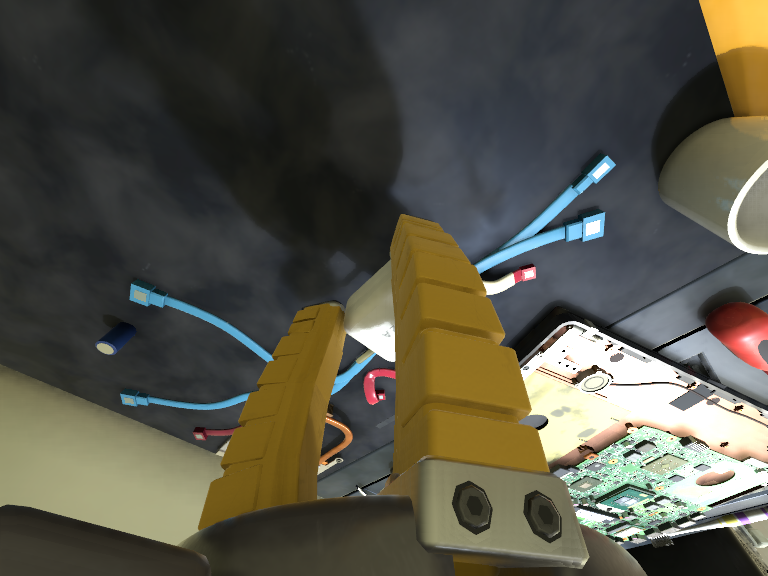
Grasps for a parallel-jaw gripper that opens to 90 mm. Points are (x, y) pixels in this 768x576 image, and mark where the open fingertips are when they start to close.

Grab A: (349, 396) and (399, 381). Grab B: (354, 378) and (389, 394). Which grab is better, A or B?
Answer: A

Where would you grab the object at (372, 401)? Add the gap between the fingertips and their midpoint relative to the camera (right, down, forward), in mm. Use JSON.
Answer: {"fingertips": [[354, 392], [391, 381]], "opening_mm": 34, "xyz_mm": [-10, 81, 245]}

